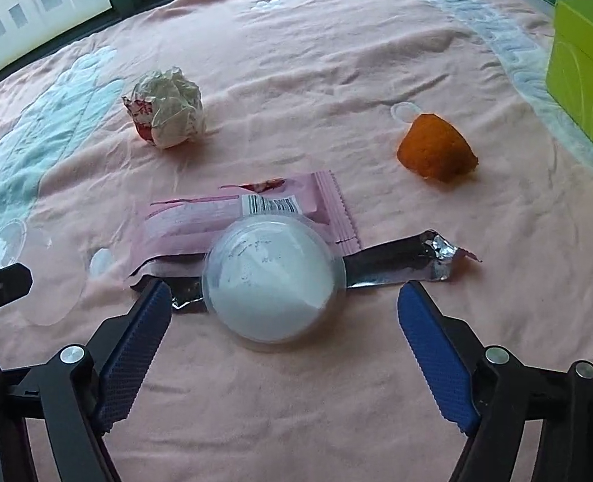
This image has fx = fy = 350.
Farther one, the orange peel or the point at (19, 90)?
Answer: the point at (19, 90)
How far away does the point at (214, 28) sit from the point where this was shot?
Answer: 34.2 cm
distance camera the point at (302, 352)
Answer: 15.6 cm
